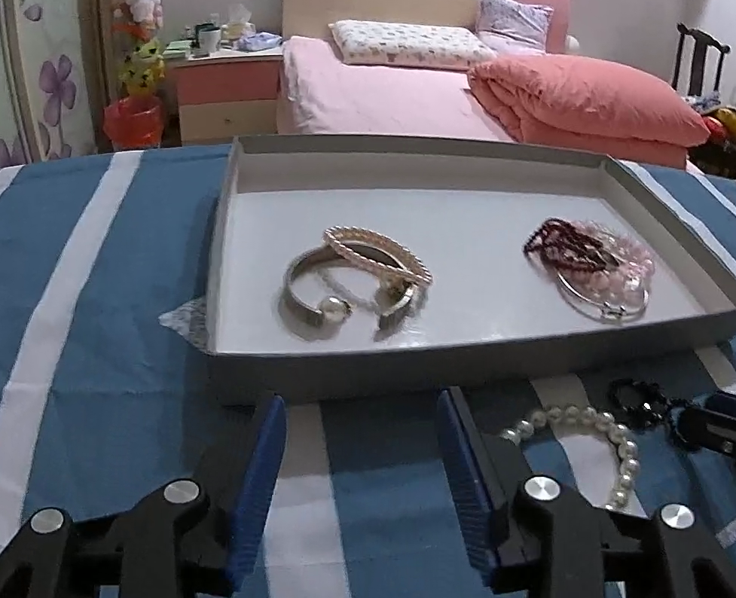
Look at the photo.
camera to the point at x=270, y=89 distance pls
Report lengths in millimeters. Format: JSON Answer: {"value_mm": 1763}
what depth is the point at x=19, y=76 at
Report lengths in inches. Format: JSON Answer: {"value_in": 39.8}
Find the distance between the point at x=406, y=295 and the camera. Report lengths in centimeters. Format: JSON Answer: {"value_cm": 23.8}
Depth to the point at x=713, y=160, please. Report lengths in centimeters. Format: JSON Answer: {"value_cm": 188.7}
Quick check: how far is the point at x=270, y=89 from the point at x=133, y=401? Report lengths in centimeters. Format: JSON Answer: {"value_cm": 184.8}
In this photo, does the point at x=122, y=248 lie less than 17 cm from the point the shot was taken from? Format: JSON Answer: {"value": false}
